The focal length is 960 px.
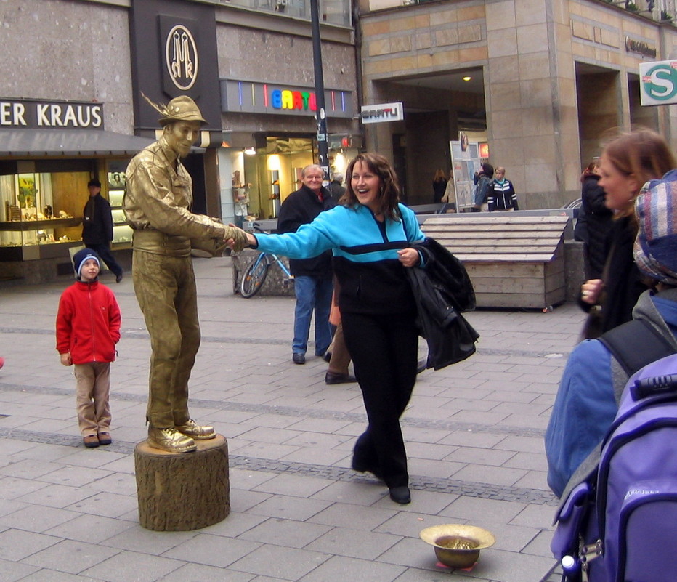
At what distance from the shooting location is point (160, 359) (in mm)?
4832

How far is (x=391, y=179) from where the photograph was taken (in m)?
5.18

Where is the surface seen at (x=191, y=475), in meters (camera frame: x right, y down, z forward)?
(-0.74, 0.93, 4.82)

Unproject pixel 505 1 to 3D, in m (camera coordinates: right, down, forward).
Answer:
(4.18, -7.26, 24.12)

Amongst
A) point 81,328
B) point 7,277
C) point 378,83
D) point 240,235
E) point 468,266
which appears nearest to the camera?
point 240,235

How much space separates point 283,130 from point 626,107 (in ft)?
38.9

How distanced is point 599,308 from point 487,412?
3.92 m

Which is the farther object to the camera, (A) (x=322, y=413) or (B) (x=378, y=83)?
(B) (x=378, y=83)

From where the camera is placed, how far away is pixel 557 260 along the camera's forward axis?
11688 millimetres

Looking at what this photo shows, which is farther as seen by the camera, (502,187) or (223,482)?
(502,187)

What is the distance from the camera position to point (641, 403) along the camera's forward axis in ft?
5.43

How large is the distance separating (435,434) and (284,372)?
103 inches

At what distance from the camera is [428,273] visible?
5.12m

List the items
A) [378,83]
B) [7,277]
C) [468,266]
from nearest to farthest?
[468,266], [7,277], [378,83]

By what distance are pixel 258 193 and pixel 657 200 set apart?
21.9 m

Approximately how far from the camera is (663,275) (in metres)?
2.02

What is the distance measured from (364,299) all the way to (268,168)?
750 inches

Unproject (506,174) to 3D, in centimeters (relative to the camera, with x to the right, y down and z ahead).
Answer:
(435, -302, 2484)

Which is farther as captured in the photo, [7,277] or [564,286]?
[7,277]

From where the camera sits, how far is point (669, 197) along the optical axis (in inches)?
79.4

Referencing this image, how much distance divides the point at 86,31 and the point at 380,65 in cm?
993

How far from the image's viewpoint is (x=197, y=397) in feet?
25.9

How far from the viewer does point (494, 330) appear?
10.4m
